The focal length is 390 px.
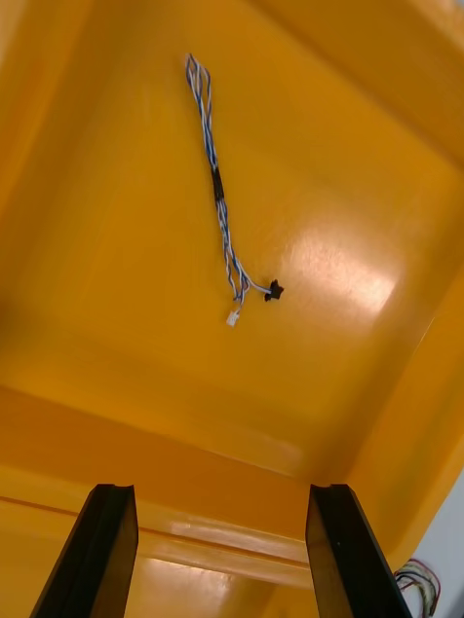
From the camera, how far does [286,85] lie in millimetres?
234

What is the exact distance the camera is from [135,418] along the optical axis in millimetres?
253

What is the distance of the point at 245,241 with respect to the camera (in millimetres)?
248

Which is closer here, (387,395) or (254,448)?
(254,448)

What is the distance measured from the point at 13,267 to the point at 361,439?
0.916ft

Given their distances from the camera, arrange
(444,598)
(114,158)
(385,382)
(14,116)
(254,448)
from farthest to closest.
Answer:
(444,598), (385,382), (254,448), (114,158), (14,116)

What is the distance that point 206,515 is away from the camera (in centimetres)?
21.5

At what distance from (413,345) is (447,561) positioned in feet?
0.814

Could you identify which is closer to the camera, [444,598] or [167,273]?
[167,273]

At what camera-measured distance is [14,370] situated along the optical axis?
0.225 meters

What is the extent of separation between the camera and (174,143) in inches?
8.80

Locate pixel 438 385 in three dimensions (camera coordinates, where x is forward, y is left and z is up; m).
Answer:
(0.287, -0.153, -0.057)

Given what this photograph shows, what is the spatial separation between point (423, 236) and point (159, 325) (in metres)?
0.202

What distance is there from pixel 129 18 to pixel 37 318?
174mm

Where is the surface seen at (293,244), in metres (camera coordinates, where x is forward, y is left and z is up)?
(0.258, -0.041, 0.043)

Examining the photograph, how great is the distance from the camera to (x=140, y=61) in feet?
0.687

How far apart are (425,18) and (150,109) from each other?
0.147 m

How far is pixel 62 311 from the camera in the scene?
226 mm

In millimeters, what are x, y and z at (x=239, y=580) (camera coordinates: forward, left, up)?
(309, -6, -221)

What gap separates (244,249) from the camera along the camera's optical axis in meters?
0.249

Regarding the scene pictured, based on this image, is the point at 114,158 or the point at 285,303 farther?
the point at 285,303

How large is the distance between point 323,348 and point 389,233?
95 mm

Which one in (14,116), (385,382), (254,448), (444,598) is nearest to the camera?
(14,116)
